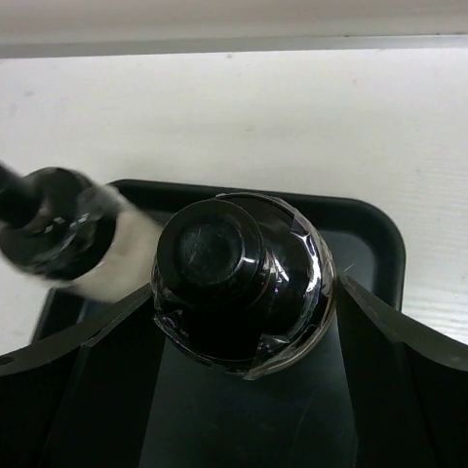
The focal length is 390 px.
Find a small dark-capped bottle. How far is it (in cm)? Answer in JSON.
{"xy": [242, 283], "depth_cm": 9.3}
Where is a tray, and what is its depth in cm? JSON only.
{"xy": [288, 418], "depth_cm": 23.6}
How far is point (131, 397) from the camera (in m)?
0.105
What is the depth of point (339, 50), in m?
0.321
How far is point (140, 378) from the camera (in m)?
0.112
